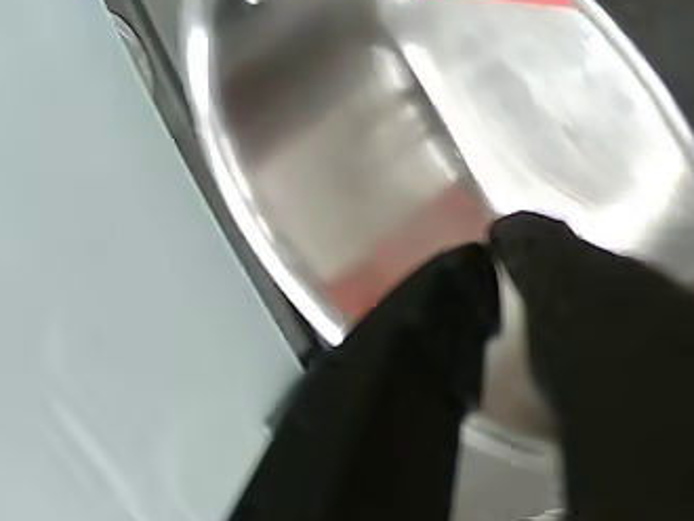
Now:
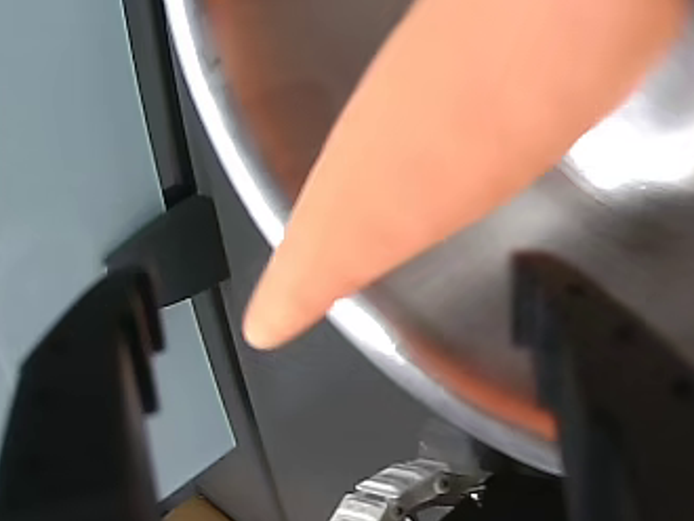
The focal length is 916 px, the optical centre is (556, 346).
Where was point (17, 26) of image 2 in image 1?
[139, 260]
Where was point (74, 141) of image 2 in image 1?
[213, 337]
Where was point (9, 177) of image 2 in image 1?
[168, 377]
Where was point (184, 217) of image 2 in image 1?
[320, 373]
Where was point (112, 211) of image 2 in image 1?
[260, 383]
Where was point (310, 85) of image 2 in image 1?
[365, 265]
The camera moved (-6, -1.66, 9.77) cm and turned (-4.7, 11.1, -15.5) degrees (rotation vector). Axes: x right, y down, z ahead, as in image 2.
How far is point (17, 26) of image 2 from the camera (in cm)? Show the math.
In image 1: (139, 260)
Lens distortion: too large to triangulate
Depth by eye ≈ 35.3 cm
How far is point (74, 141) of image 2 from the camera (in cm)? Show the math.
In image 1: (213, 337)
Lens distortion: too large to triangulate
Depth by eye ≈ 40.2 cm
